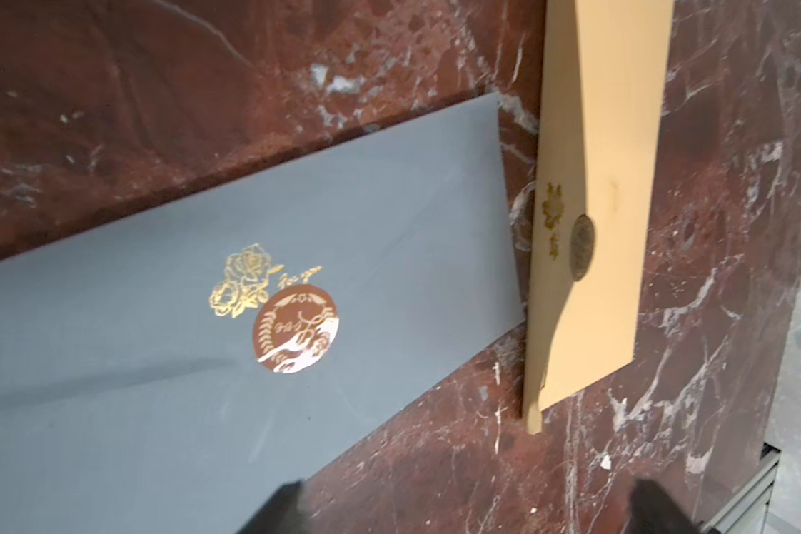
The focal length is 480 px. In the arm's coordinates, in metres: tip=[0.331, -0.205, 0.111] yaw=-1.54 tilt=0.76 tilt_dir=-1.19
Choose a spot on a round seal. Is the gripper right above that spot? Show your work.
Round seal: pixel (297, 318)
Spot straight below the gripper: (281, 340)
Gap right in the picture ≈ 0.006 m
Gap up in the picture ≈ 0.007 m
Picture right, in the arm's axes = (cos(yaw), sin(yaw)) = (cos(-1.54), sin(-1.54)) = (0.031, -1.000)
Picture up, in the arm's axes = (-sin(yaw), cos(yaw)) = (1.000, 0.031)
Move = gap right × picture right + gap up × picture up = 0.006 × (0.031, -1.000) + 0.007 × (1.000, 0.031) = (0.007, -0.006) m
Goal = tip + move = (0.331, -0.205) + (0.007, -0.006) = (0.338, -0.211) m
Distance to move = √(0.007² + (-0.006)²) = 0.009 m
Lined up (within 0.02 m)? 0.009 < 0.02, so yes
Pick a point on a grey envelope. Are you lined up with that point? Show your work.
Grey envelope: pixel (45, 430)
Spot straight below the gripper: (281, 340)
Gap right in the picture ≈ -0.063 m
Gap up in the picture ≈ -0.005 m
Picture right, in the arm's axes = (cos(yaw), sin(yaw)) = (cos(-1.54), sin(-1.54)) = (0.031, -1.000)
Picture up, in the arm's axes = (-sin(yaw), cos(yaw)) = (1.000, 0.031)
Move = gap right × picture right + gap up × picture up = -0.063 × (0.031, -1.000) + (-0.005) × (1.000, 0.031) = (-0.007, 0.063) m
Goal = tip + move = (0.331, -0.205) + (-0.007, 0.063) = (0.324, -0.142) m
Distance to move = √((-0.007)² + 0.063²) = 0.063 m
Lined up (within 0.02 m)? 0.063 ≥ 0.02, so no
